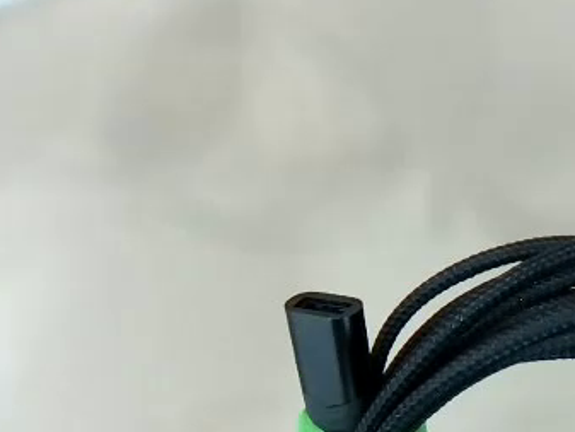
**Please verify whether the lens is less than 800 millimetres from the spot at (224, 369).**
yes

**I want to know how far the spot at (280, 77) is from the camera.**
301 millimetres

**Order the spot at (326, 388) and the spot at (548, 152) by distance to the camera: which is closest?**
the spot at (326, 388)

